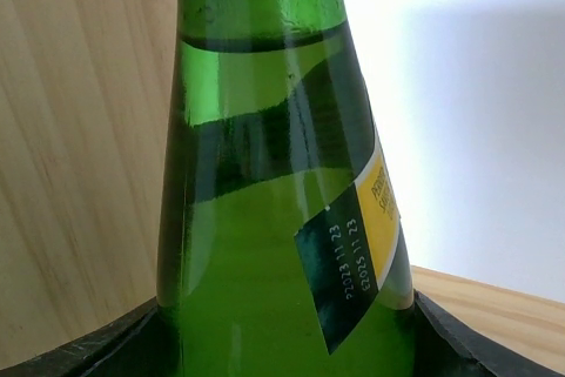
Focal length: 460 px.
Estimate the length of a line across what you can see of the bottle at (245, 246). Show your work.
Real size ≈ 5.8 cm
Opposite edges: (159, 246), (405, 246)
Size in the image = 405 - 159 = 246 px
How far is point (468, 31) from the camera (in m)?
0.28
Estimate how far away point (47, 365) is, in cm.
8.6
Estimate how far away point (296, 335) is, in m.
0.10
